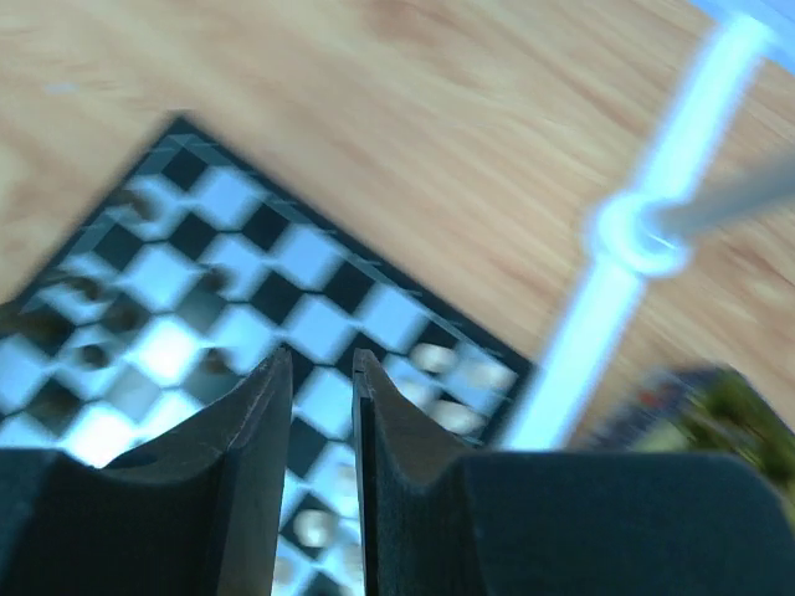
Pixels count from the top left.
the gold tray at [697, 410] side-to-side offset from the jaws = 23 cm to the right
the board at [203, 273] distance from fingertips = 19 cm
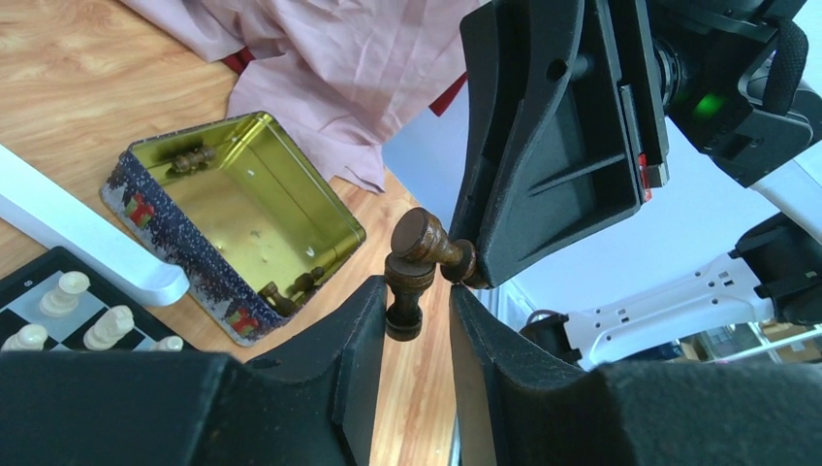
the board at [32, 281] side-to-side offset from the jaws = 23 cm to the left
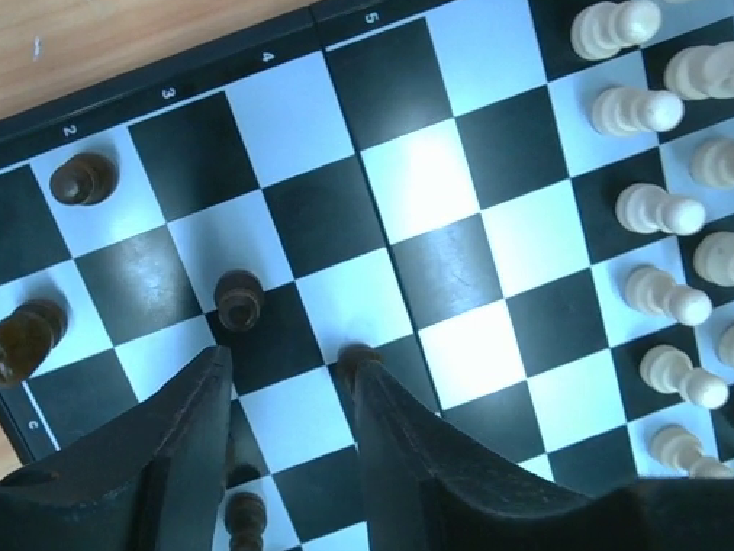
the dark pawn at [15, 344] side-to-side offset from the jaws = 8 cm to the left
